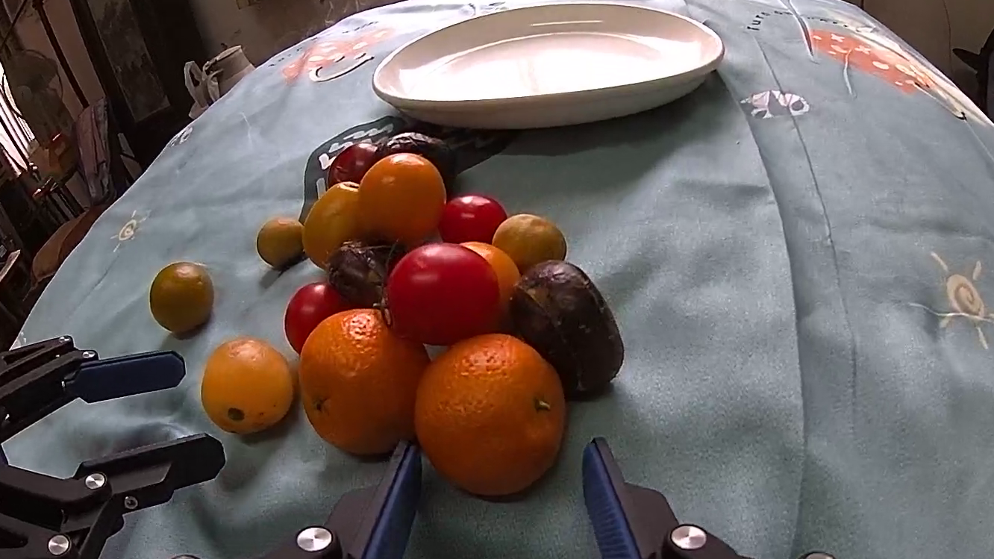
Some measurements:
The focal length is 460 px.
Operator: To carry something from the small yellow fruit near (277, 244) over to the dark brown fruit near (560, 315), which direction in the camera image does the arm travel, right or left?
Robot: Right.
Operator: If the wrist camera rolled 180 degrees about its lens axis, on which side of the dark brown fruit near (560, 315) would the small yellow fruit near (277, 244) appear, right or left?
Robot: Right.
Operator: For which would a laser rangefinder at the camera measure a longer light flight time: the dark brown fruit near (560, 315) or the small yellow fruit near (277, 244)?
Robot: The small yellow fruit.
